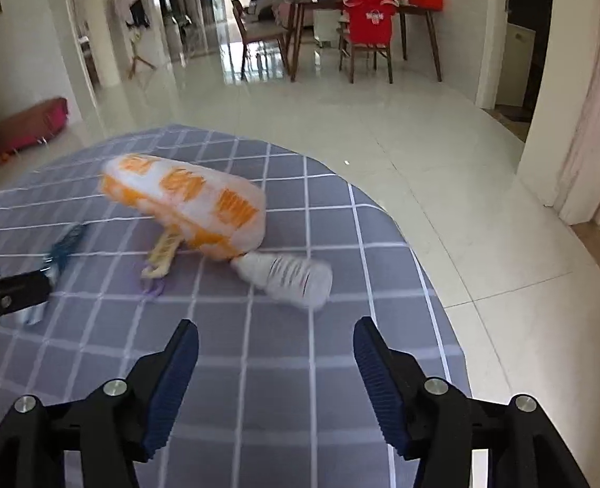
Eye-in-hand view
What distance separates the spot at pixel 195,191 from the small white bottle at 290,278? Estimated: 7.3 centimetres.
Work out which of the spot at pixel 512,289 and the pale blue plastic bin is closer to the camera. I can't tell, because I don't see any pale blue plastic bin.
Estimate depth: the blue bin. I'd need a view that shows the blue bin, and this one doesn't.
